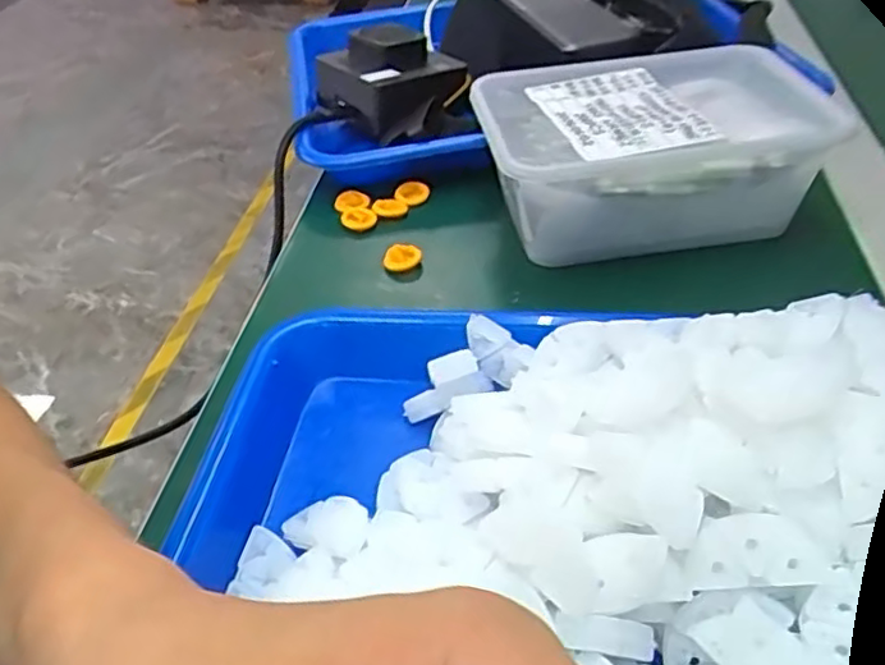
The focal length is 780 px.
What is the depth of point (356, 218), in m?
0.436
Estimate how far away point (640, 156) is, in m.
0.378
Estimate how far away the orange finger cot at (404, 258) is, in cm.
40.6
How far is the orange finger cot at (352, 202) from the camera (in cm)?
45.2
